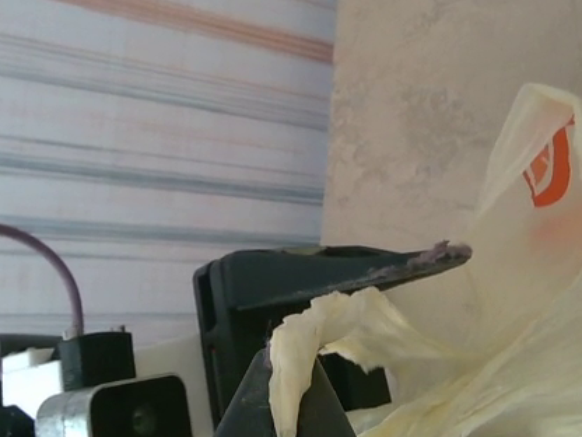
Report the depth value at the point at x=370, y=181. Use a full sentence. Along the camera's viewing axis, the point at x=370, y=181 is 26.7 inches out.
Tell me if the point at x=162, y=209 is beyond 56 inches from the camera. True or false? false
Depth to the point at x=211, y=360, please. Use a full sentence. By my estimate, the point at x=211, y=360 is 8.2 inches from the camera.
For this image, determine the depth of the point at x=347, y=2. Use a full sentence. Measured from the camera, the point at x=347, y=2 is 29.4 inches away.
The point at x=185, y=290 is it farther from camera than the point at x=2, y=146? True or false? true
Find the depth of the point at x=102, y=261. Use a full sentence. From the viewpoint of this photo, the point at x=102, y=261 is 27.7 inches away.
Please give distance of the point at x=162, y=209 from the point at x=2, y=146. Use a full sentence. A string stretched from the point at x=162, y=209 to the point at x=2, y=146 would measure 8.3 inches.
